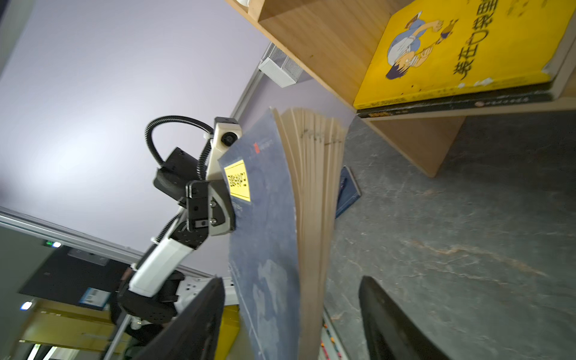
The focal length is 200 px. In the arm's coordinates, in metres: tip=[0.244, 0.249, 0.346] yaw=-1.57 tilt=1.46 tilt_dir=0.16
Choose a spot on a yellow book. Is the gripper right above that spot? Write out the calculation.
Yellow book: pixel (454, 46)
Going straight down, the gripper lands at: (289, 288)
Gap right in the image: about 0.154 m
Gap up in the image: about 0.187 m
Image right, in the arm's axes = (cos(yaw), sin(yaw)) = (cos(-1.57), sin(-1.57)) = (0.001, -1.000)
Image up, in the arm's axes = (-sin(yaw), cos(yaw)) = (1.000, 0.001)
Move = gap right * image right + gap up * image up = 0.154 * (0.001, -1.000) + 0.187 * (1.000, 0.001) = (0.187, -0.154) m
New position = tip + move = (0.244, 0.249) + (0.187, -0.154) = (0.431, 0.095) m
Length of the move = sqrt(0.187^2 + (-0.154)^2) = 0.242 m
Lined up (within 0.02 m)? 0.242 >= 0.02, so no
